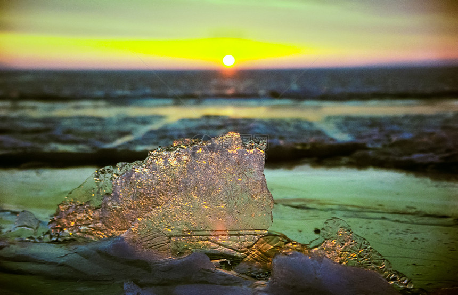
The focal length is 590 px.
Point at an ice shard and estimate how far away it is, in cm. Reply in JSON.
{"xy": [175, 199], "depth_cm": 80.7}
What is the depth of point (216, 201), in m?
0.800
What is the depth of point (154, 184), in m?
0.821
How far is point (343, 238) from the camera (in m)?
0.747
